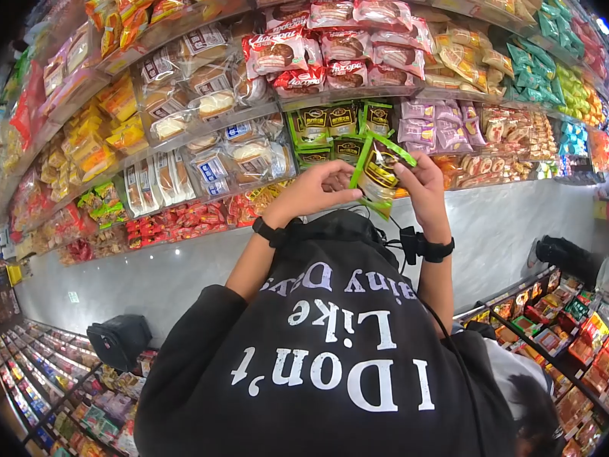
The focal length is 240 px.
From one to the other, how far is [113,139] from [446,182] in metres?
1.079

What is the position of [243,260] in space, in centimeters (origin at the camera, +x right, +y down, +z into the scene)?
(-10.4, 5.5, 39.0)

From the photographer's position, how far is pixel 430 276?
369 mm

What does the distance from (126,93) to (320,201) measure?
53.5 cm

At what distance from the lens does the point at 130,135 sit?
0.407 metres

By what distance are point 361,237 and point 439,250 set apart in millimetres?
234

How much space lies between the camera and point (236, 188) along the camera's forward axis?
26.52 inches

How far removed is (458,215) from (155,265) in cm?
237.1

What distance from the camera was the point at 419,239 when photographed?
383 millimetres

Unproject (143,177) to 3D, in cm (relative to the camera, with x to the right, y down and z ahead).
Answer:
(-52.9, -16.9, 62.7)

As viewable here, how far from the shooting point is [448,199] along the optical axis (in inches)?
57.33

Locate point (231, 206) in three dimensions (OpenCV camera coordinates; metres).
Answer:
(-0.273, -0.081, 0.851)

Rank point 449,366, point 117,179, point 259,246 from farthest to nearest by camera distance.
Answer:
point 117,179
point 259,246
point 449,366

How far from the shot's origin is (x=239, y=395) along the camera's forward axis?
161mm

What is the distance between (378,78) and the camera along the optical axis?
14.38 inches

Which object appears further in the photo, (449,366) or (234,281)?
(234,281)

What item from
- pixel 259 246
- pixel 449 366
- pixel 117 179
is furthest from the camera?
pixel 117 179

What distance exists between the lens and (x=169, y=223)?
0.818 metres

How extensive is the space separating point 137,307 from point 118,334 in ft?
1.248

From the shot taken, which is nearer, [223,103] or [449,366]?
[449,366]

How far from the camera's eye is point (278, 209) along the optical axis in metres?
0.374

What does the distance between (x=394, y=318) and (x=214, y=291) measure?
11.38 inches
